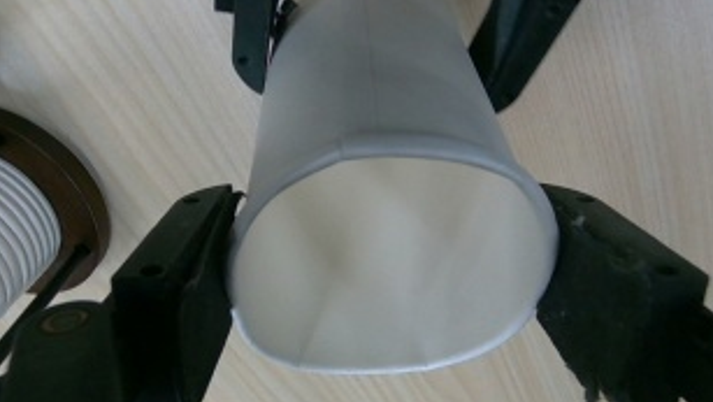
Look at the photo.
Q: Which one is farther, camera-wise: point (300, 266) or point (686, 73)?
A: point (686, 73)
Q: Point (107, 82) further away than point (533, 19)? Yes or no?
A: Yes
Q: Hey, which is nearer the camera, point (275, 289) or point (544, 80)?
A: point (275, 289)
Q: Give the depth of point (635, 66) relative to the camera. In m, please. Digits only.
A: 0.179
